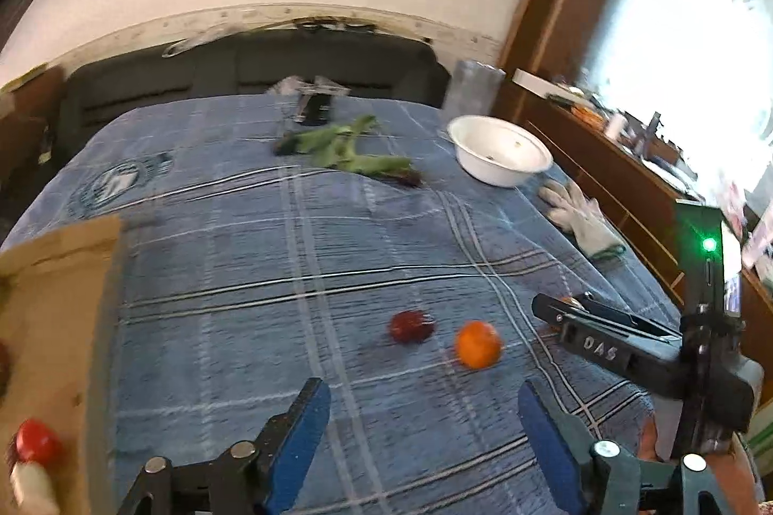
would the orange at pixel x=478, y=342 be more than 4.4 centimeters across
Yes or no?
No

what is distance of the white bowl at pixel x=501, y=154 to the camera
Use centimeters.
Seen from the camera, the white bowl at pixel x=501, y=154 lies at a depth of 46 centimeters.

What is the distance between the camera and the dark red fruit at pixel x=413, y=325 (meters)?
The distance from the camera to the dark red fruit at pixel x=413, y=325 is 0.21 meters.

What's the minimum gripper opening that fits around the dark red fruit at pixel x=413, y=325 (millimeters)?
The physical width of the dark red fruit at pixel x=413, y=325 comes out to 21 millimeters.

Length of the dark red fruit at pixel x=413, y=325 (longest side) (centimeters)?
From one end to the other, the dark red fruit at pixel x=413, y=325 is roughly 3 centimeters.

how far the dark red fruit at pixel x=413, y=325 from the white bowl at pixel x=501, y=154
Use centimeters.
The estimated distance from the white bowl at pixel x=501, y=154 to the dark red fruit at pixel x=413, y=325 is 37 centimeters.

